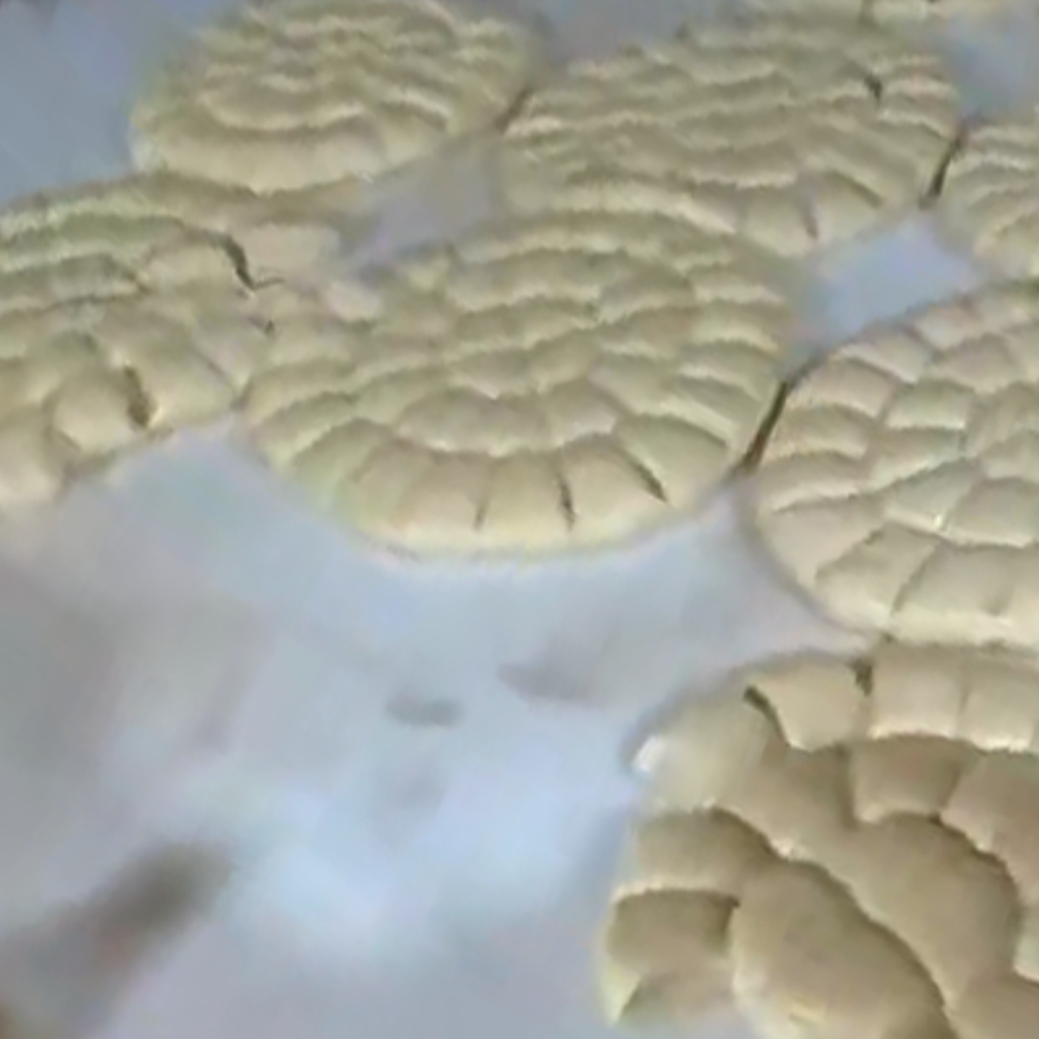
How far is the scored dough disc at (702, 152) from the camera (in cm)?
117.3
